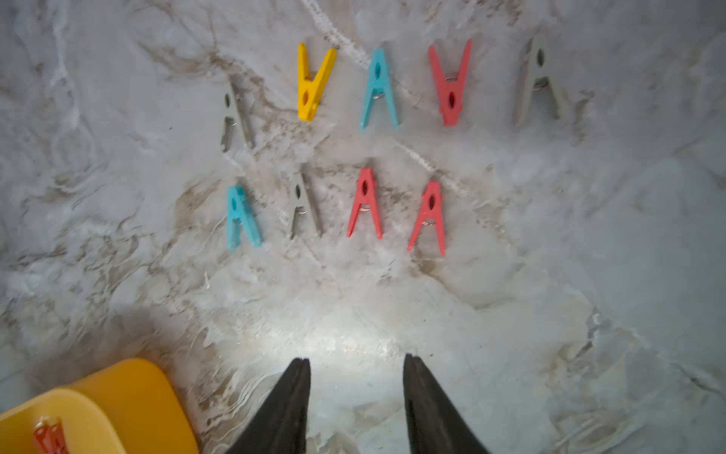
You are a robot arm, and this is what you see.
(1) Compute the lateral displacement of the pale grey clothespin seen at (235, 118) from the center of the fingertips.
Solution: Left by 108 millimetres.
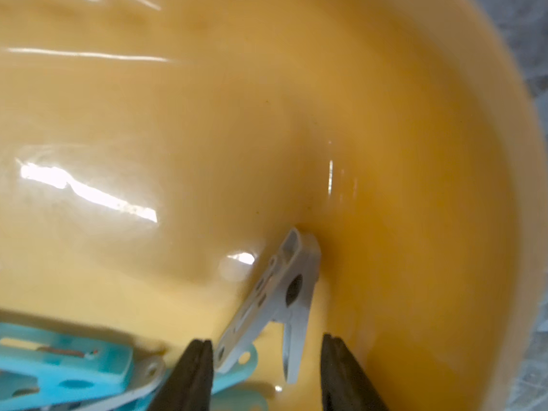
(2) Compute the lateral displacement of the grey clothespin seen at (279, 299) from the center of the fingertips.
Solution: Right by 3 millimetres.
